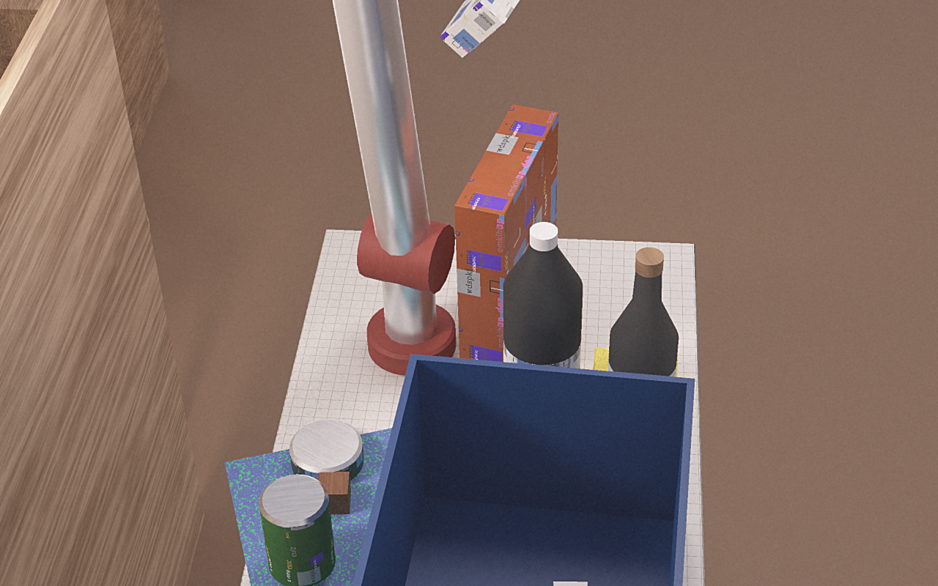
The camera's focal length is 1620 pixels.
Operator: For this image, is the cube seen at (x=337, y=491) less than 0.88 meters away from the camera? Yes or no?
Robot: No
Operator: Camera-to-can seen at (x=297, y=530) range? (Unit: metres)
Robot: 1.70 meters
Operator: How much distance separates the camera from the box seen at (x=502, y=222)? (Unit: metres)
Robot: 1.81 meters
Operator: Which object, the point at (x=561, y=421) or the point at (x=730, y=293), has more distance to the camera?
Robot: The point at (x=730, y=293)
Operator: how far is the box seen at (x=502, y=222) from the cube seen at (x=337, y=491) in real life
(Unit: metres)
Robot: 0.35 meters
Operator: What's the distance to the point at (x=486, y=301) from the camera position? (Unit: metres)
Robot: 1.89 meters
